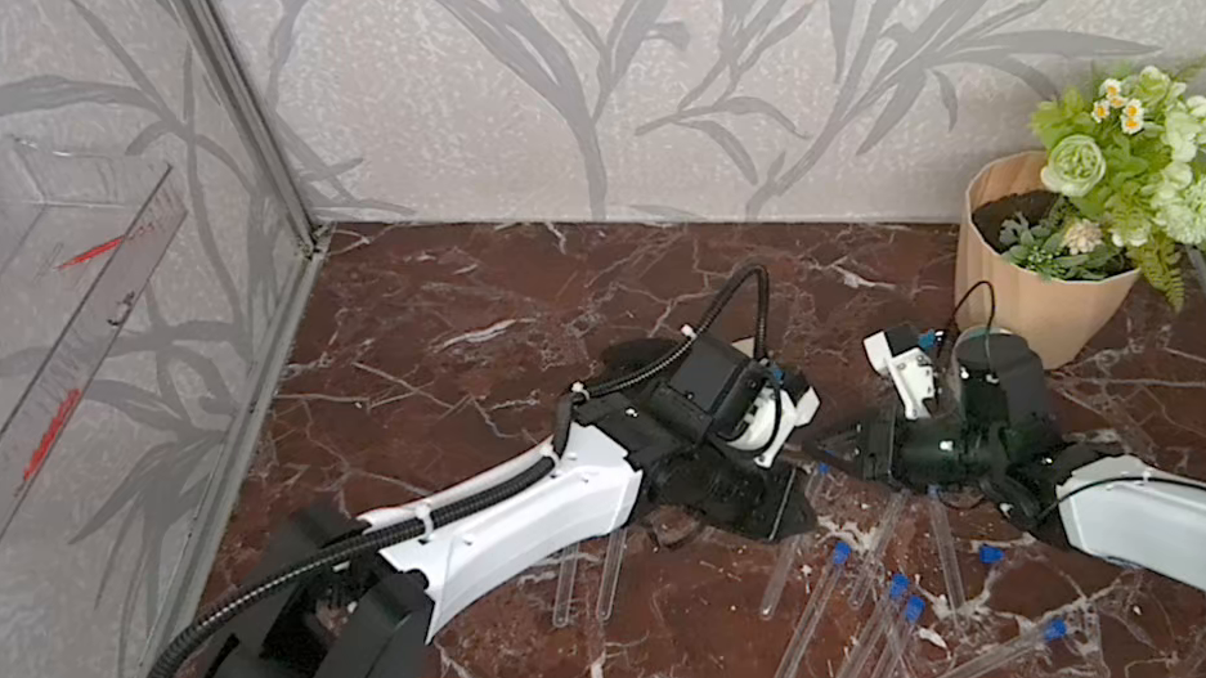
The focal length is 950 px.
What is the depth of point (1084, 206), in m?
0.912
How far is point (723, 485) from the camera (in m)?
0.730
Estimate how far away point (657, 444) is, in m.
0.629
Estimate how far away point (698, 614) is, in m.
0.910
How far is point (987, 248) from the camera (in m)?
0.964
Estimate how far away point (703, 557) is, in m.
0.942
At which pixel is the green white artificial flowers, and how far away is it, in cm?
(1121, 202), 88.2 cm
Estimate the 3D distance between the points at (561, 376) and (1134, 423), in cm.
64.2
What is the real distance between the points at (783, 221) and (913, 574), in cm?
50.8
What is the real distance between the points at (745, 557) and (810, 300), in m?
0.345
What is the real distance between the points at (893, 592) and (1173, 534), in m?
0.379
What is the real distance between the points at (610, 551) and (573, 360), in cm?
25.1
